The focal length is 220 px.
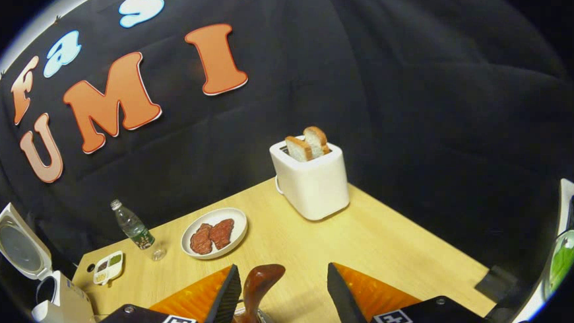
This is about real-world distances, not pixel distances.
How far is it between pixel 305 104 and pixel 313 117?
66 mm

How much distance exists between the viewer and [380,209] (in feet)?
1.44

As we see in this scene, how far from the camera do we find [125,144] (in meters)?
0.60

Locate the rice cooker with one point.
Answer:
[59,310]

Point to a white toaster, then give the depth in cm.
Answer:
(313, 187), 42.5 cm

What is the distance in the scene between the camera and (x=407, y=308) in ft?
0.20

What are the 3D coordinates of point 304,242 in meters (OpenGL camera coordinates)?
(0.039, -0.196, -0.420)

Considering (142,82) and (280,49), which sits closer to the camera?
(142,82)

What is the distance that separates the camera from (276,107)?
770mm

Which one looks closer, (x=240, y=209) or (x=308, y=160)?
(x=308, y=160)

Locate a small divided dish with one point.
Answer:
(109, 267)

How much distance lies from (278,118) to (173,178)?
18.72 inches

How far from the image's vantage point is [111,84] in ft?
1.65

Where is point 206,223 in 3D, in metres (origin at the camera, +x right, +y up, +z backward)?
(-0.242, -0.211, -0.580)

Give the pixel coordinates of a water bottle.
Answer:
(135,233)

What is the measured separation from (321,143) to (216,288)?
0.38 m

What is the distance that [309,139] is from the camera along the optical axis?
0.47m

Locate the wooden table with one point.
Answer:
(381, 242)

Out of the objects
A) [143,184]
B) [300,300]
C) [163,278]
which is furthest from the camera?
[143,184]

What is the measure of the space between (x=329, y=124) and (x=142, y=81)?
2.418 feet

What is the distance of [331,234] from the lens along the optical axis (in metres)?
0.42

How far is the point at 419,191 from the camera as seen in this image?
0.70m

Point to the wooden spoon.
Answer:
[259, 282]
